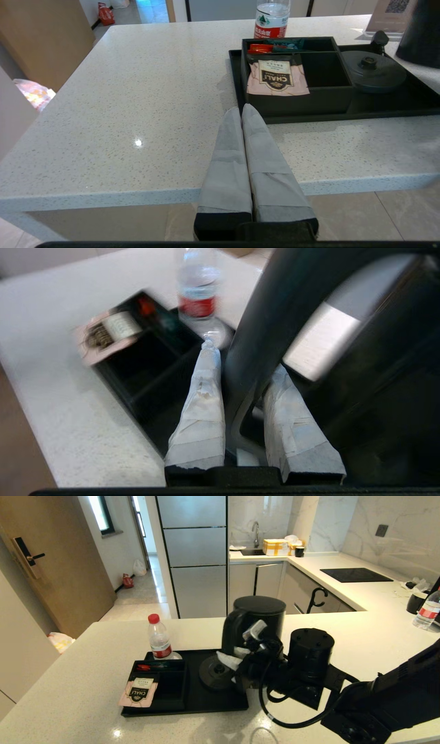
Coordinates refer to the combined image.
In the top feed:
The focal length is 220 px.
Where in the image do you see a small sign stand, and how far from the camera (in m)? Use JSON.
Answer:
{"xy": [388, 13], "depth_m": 0.580}

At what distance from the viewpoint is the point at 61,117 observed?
391 millimetres

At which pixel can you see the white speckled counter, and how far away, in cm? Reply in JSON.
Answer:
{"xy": [138, 103], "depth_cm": 41.3}

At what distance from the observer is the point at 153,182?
0.299 metres

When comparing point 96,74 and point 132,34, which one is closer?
point 96,74

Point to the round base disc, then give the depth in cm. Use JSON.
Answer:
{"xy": [373, 70], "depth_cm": 44.4}

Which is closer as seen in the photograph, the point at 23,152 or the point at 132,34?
the point at 23,152

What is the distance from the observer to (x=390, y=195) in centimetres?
115.1

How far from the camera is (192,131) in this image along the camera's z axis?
0.362 m

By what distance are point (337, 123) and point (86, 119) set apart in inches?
16.66

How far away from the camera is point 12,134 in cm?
119.0

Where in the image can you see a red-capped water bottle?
(272, 17)

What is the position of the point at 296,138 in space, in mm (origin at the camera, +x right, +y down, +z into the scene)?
(115, 20, 348)

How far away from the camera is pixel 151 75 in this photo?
47.5 centimetres

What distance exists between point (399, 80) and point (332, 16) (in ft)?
1.277

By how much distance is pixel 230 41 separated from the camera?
1.937 ft

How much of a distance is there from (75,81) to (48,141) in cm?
16.6

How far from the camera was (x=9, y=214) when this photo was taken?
0.316 m

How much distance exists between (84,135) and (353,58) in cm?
53.4

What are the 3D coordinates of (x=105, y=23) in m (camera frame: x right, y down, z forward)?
(-1.436, -1.248, 2.752)

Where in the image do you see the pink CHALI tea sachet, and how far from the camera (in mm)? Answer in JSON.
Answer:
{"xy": [277, 76], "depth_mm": 337}

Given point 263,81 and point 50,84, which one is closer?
point 263,81

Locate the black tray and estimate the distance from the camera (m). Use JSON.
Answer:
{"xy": [378, 103], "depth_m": 0.399}
